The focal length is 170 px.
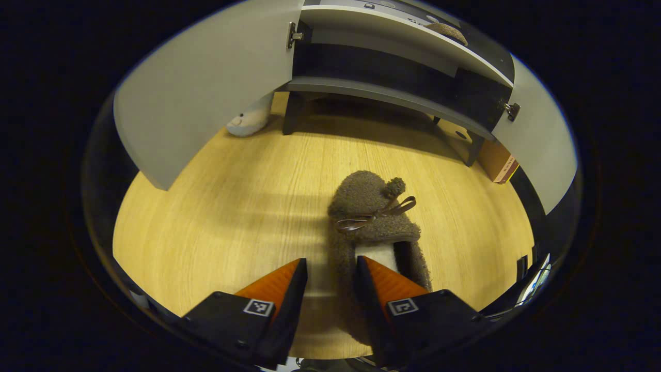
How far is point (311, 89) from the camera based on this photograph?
0.722 feet

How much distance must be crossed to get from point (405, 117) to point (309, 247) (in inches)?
21.01

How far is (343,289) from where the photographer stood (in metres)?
0.154

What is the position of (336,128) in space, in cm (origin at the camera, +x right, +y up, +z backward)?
(1.7, 15.5, -35.4)

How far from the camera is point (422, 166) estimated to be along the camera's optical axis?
31.1 centimetres

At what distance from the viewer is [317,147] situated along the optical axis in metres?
0.304

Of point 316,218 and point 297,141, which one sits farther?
point 297,141

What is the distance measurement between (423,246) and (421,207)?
7.6cm

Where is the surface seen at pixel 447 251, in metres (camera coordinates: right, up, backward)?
(0.187, -0.112, -0.193)

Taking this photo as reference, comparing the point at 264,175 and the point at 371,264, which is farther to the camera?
the point at 264,175

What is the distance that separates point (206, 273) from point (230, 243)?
6.0 cm

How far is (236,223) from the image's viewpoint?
190 millimetres

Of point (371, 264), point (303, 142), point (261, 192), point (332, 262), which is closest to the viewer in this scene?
point (371, 264)

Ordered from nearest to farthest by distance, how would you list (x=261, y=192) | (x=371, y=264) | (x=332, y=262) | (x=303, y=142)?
(x=371, y=264) → (x=332, y=262) → (x=261, y=192) → (x=303, y=142)

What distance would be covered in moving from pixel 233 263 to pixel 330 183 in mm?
189

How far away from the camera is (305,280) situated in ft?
0.422

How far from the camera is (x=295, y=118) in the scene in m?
0.309

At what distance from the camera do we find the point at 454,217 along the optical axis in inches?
9.26

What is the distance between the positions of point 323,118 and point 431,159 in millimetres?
288

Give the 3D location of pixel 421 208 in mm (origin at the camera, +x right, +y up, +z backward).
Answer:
(153, -37, -240)

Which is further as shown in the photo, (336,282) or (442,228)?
(442,228)

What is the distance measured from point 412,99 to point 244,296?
378mm

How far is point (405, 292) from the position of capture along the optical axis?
0.077 m
